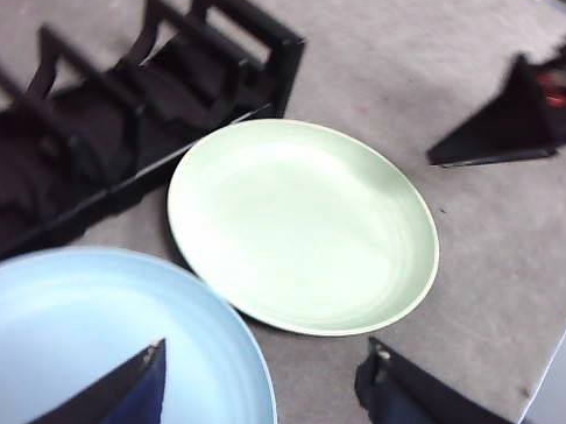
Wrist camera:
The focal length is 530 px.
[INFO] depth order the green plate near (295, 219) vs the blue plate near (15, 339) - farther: the green plate
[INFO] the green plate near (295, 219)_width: 19.8 cm
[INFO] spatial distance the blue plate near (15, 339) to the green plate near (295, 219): 20.8 cm
